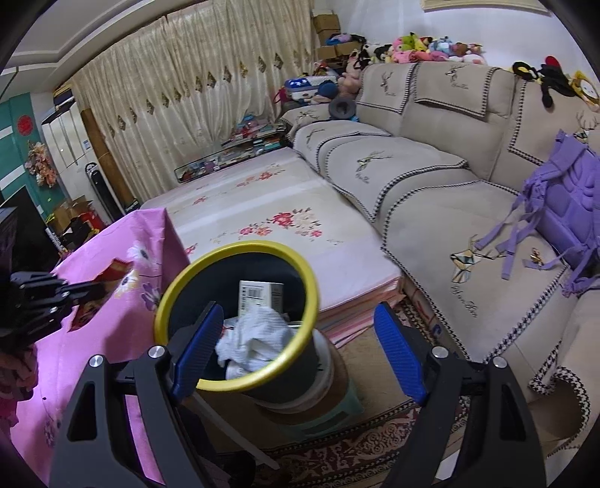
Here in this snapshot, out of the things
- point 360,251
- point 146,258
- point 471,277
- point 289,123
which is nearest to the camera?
point 146,258

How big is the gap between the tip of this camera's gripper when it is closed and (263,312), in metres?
0.20

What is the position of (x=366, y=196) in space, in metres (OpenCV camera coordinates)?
(0.282, -0.201, 0.901)

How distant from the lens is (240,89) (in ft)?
6.93

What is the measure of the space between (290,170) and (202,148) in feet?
4.67

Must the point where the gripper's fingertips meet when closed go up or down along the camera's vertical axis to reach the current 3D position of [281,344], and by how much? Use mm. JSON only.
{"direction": "down", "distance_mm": 95}

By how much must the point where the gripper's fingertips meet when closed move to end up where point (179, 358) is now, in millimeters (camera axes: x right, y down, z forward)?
(-46, 6, -58)

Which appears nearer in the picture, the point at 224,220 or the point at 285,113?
the point at 224,220

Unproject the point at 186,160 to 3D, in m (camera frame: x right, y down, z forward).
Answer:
(-1.358, -1.046, 2.451)

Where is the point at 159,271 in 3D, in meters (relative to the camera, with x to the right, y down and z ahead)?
(-0.252, 0.048, 0.366)

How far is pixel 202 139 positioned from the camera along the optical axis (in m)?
2.40

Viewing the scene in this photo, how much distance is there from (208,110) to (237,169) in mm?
949

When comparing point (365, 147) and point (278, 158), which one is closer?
point (365, 147)

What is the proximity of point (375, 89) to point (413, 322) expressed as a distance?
1.63 meters

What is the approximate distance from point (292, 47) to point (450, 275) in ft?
9.03

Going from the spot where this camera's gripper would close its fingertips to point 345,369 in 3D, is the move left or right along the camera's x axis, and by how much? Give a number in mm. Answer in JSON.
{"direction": "right", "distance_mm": 110}

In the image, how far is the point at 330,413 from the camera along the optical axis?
1.385 ft

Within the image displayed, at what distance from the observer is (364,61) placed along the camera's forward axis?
1.51 m

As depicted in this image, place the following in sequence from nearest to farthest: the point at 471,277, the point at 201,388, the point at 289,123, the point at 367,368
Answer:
1. the point at 201,388
2. the point at 471,277
3. the point at 367,368
4. the point at 289,123

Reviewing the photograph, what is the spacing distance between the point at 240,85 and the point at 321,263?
7.590ft

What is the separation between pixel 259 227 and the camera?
123.5cm

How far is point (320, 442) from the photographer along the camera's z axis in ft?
1.86

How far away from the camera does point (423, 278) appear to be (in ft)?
2.09

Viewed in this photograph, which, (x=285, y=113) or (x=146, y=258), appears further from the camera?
(x=285, y=113)

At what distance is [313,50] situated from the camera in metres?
1.94

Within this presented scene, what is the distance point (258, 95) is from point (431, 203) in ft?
7.81

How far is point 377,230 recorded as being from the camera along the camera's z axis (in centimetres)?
90.8
